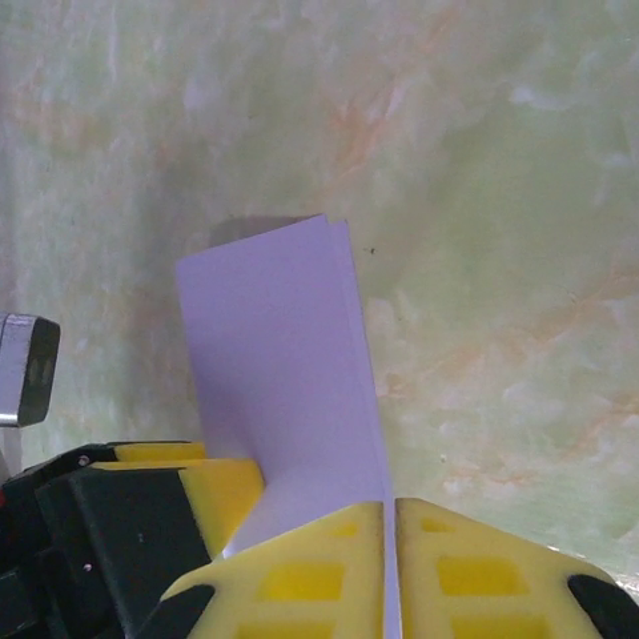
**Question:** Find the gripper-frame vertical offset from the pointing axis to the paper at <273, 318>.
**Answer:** down 2.2 cm

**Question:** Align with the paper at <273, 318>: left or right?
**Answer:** left

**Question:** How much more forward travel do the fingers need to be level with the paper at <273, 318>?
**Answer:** 13.6 cm

